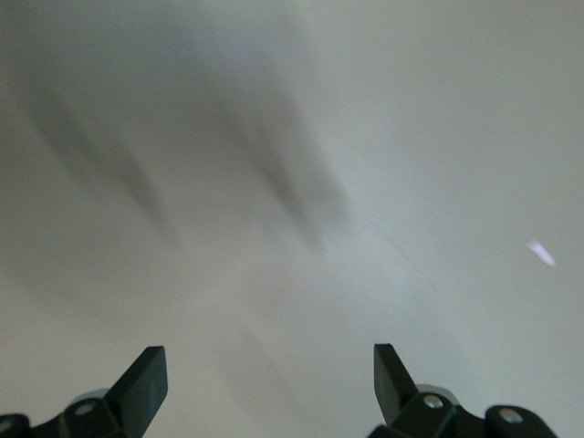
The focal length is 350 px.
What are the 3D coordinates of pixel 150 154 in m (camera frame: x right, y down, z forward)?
(-0.095, -0.044, 0.233)

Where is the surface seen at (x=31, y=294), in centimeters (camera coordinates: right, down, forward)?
(-19.4, 5.5, 25.8)

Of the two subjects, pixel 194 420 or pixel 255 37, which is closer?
pixel 255 37

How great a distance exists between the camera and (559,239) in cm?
25.4

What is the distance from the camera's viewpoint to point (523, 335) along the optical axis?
10.83 inches

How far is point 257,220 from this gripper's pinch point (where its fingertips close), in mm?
103

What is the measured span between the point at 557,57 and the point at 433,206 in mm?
118

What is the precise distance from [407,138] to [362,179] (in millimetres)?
39

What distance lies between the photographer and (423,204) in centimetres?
24.6

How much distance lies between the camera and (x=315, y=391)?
287 mm

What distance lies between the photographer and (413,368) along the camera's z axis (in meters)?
0.28

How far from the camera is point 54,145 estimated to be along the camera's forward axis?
230 millimetres

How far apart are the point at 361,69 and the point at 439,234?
12.5 centimetres

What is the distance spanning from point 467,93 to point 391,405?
0.642 ft

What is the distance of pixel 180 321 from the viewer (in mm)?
267

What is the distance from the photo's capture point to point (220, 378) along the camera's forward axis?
0.924 feet

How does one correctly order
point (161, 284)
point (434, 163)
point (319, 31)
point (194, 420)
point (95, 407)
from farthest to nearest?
1. point (194, 420)
2. point (161, 284)
3. point (434, 163)
4. point (319, 31)
5. point (95, 407)

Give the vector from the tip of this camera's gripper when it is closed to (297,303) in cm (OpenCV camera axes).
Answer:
(1.3, 0.2, 10.1)

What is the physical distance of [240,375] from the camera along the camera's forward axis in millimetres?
281

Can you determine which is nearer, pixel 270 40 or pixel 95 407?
pixel 95 407

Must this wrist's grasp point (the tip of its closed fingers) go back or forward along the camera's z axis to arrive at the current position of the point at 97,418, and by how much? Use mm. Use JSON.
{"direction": "back", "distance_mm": 66}

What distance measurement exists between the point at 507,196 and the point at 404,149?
82 millimetres

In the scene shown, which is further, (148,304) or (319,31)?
(148,304)

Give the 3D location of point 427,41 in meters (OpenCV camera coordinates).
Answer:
(0.083, -0.111, 0.218)

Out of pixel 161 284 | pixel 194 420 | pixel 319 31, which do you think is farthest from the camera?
pixel 194 420

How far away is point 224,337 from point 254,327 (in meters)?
0.02

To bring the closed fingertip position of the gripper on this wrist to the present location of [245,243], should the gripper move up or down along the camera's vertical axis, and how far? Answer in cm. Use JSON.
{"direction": "up", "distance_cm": 4.4}
